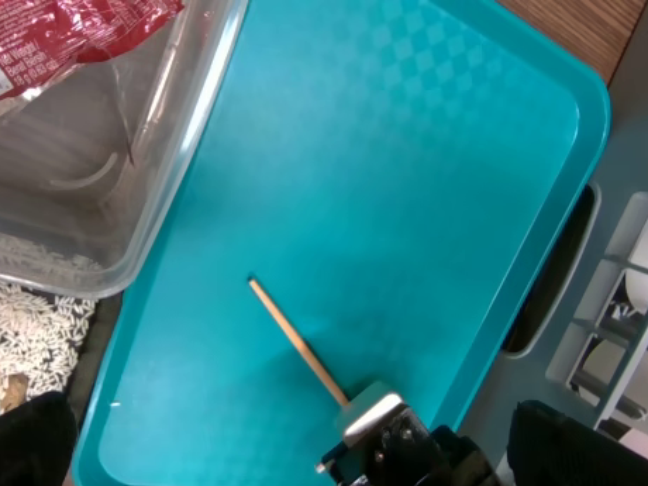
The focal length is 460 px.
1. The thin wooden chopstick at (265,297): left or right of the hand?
left
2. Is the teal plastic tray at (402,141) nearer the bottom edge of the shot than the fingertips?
no
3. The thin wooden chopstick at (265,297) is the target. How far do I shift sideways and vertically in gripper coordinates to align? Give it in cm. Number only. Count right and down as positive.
[-1.9, 9.3]
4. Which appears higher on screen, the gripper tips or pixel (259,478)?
the gripper tips
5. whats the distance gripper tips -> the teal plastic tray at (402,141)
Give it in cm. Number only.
25.7
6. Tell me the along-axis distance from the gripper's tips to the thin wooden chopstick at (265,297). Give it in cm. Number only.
20.0
